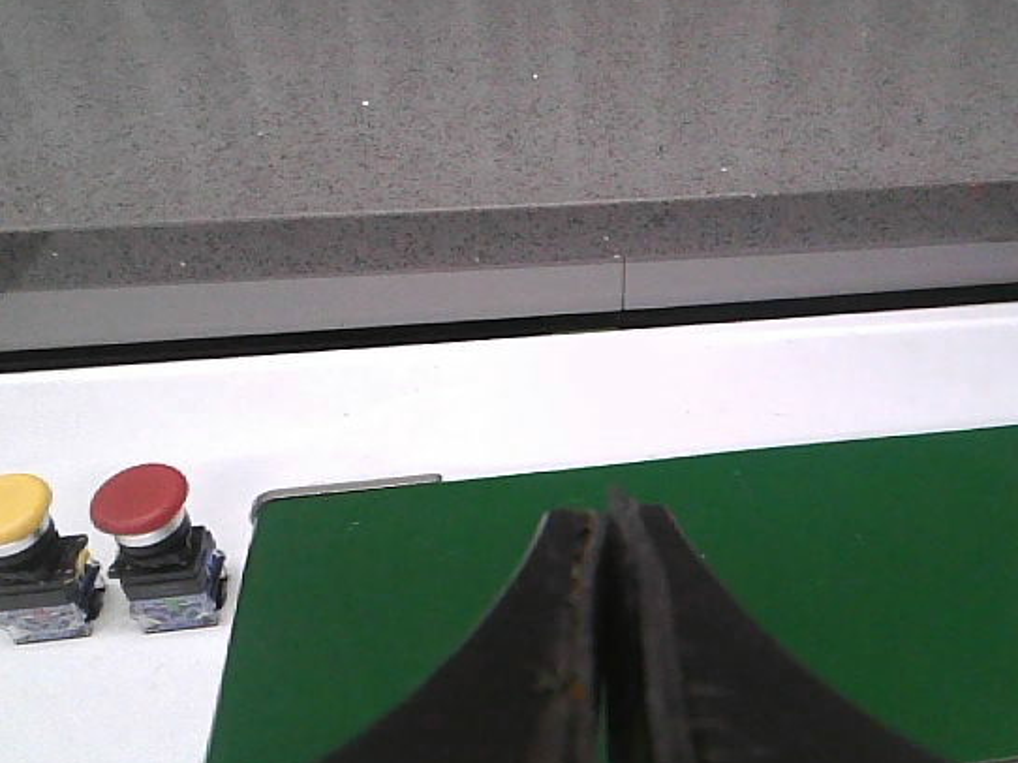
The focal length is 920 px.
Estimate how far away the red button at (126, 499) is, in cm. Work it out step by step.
True span ≈ 3.8 cm
Edges: (92, 499), (185, 499)
Span in the image = 185 − 92 = 93 px
Distance from the camera = focal length × true span ÷ span in the image = 920 × 3.8 ÷ 93 = 37.6 cm
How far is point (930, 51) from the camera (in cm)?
70.7
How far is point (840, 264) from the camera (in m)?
0.592
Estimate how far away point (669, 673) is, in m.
0.077
